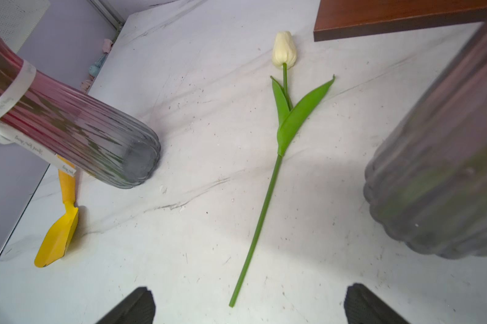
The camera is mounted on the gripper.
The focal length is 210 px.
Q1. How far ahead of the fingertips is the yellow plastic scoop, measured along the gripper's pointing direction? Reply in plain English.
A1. The forward distance from the fingertips along the gripper's pointing direction to the yellow plastic scoop is 20.7 centimeters.

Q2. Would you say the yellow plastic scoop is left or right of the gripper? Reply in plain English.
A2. To center on the yellow plastic scoop, the arm must translate left.

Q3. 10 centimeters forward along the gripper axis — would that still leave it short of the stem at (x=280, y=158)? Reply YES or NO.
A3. YES.

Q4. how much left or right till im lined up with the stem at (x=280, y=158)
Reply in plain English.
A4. To line the gripper up with the stem at (x=280, y=158), it needs to move 3.8 centimeters right.

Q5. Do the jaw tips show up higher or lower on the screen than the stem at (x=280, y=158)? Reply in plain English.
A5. In the image, the jaw tips appear lower than the stem at (x=280, y=158).

